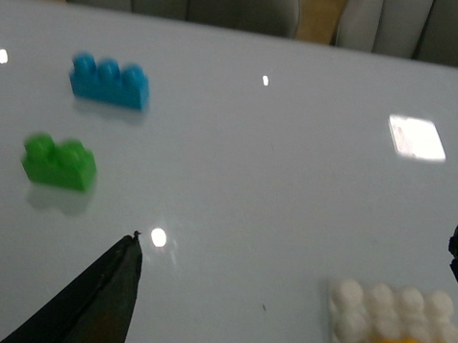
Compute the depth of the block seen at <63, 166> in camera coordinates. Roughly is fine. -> about 39cm
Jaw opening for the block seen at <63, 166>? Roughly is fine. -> about 7cm
